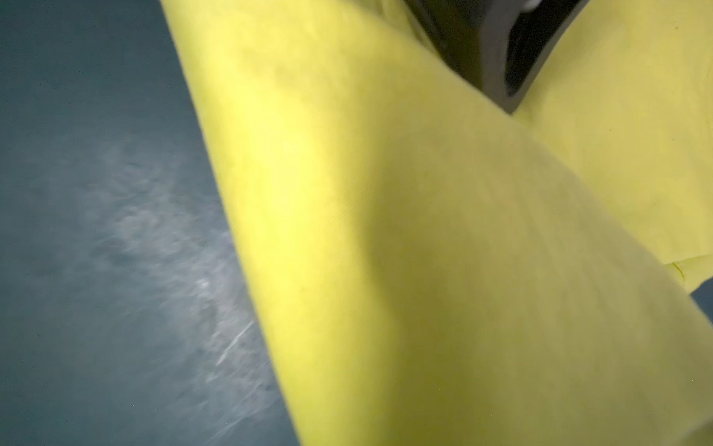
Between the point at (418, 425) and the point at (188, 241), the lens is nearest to the point at (418, 425).
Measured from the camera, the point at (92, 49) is one hundred twenty-one millimetres away.
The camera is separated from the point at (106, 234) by one hundred twenty-six millimetres.
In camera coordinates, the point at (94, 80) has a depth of one hundred twenty-two millimetres.
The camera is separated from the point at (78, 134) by one hundred twenty-two millimetres.
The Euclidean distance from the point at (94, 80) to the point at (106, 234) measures sixty-five millimetres.
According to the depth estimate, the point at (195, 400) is one hundred thirty-seven millimetres from the camera.
